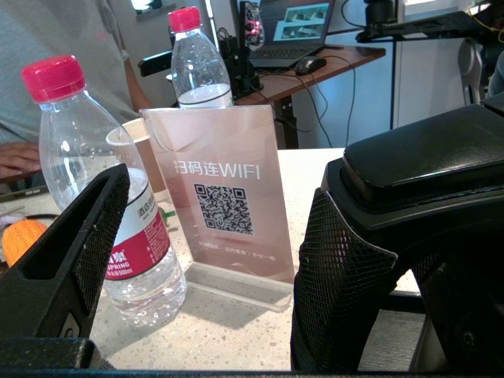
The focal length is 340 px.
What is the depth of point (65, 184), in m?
0.210
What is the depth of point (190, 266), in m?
0.323
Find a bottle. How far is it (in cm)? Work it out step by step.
Pixel: (200, 77)
Opposite edges: (171, 61), (220, 55)
Span in the image = √((220 − 171)² + (61 − 55)²) = 49 px
Physical span ≈ 5.3 cm
Distance from the camera = focal length × physical span / span in the image = 340 × 5.3 / 49 = 36.8 cm
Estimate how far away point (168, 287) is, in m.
0.269
